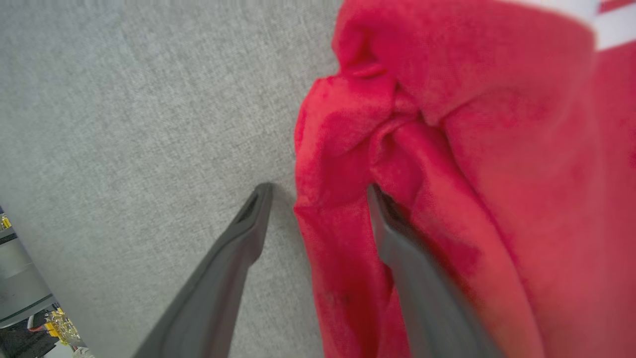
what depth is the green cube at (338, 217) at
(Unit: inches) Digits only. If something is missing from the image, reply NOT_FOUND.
NOT_FOUND
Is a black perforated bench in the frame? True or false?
False.
